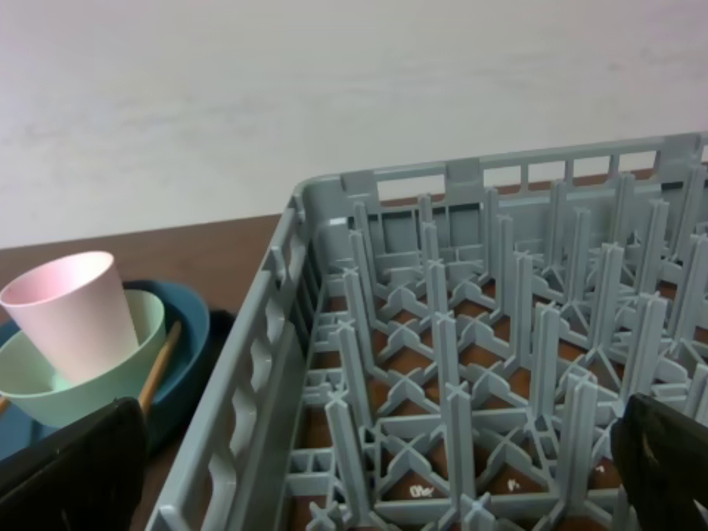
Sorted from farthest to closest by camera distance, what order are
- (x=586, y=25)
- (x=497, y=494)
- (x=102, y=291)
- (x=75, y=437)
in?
1. (x=586, y=25)
2. (x=102, y=291)
3. (x=497, y=494)
4. (x=75, y=437)

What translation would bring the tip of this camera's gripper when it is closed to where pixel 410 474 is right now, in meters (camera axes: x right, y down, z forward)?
(0.028, 0.082, 0.171)

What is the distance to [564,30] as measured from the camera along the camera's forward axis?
1.631ft

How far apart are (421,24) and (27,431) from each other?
50.7cm

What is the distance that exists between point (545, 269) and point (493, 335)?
0.104m

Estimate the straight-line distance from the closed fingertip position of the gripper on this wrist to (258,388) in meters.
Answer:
0.182

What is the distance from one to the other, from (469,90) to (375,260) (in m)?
0.239

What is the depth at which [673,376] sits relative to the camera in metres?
0.296

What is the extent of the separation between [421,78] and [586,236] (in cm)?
27.8

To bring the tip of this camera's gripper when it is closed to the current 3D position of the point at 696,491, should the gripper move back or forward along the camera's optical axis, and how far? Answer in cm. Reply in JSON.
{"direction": "back", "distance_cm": 2.3}

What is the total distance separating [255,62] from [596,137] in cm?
40.2

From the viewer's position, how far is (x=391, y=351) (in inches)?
14.05

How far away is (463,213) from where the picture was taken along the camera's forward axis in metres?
0.433

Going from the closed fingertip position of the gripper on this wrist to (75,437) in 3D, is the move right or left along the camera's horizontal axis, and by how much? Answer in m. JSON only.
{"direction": "left", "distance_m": 0.048}

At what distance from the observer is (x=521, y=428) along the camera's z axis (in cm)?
27.3

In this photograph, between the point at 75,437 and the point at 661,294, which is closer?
the point at 75,437

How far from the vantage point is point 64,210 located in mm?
635

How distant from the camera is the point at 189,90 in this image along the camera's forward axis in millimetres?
551

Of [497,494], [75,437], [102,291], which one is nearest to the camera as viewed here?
[75,437]

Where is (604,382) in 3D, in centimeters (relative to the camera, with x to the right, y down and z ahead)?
(16.1, 7.5, 30.0)

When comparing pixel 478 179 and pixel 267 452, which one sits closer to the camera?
pixel 267 452

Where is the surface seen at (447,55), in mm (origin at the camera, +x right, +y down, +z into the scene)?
(103, -230, 516)

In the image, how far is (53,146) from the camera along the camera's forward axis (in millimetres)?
594

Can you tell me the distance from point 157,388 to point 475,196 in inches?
11.76

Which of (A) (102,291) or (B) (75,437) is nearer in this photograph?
(B) (75,437)

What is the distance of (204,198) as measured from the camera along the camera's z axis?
616mm

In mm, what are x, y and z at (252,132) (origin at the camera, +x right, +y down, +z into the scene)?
(-119, -158, 571)
